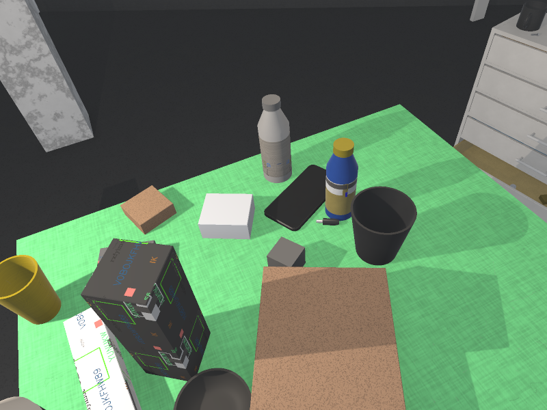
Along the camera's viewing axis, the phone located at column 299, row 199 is 71.3 centimeters out.
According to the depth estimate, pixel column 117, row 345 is 55.7 centimeters from the camera.
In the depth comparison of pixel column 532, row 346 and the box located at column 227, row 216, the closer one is pixel column 532, row 346.
